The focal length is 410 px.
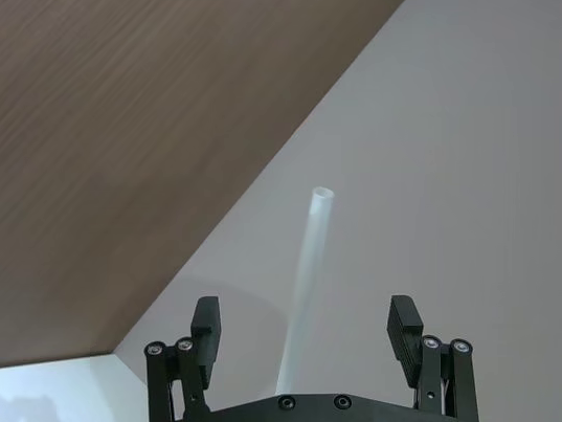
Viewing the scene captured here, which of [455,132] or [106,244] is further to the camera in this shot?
[455,132]

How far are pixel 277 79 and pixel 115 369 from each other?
57.5 centimetres

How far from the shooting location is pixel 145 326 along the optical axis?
78.1cm

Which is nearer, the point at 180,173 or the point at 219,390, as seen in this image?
the point at 180,173

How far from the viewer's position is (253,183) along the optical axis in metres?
0.801

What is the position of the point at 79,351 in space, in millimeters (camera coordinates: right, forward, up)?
(-333, 675, -232)

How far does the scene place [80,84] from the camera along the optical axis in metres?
0.366

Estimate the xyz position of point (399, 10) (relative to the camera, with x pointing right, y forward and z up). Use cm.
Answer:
(22.9, 80.1, 38.7)

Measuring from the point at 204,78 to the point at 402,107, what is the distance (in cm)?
40.3

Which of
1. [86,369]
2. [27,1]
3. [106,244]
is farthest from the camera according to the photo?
[86,369]

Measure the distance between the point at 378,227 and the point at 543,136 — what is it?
0.309m

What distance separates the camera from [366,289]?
699mm

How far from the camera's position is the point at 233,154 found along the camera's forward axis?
0.676 metres

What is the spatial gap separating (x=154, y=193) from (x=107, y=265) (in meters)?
0.126

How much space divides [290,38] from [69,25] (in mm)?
338

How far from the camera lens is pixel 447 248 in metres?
0.673

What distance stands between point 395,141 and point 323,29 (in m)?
0.229

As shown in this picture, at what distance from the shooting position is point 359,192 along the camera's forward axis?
742 mm

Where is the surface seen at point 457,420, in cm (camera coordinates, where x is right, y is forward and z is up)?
(4.9, 11.0, -5.8)

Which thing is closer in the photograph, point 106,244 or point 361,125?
point 106,244

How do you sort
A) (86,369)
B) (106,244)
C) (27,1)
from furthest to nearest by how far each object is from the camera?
1. (86,369)
2. (106,244)
3. (27,1)

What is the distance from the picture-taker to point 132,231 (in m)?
0.580

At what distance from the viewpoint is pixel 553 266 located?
2.035 feet
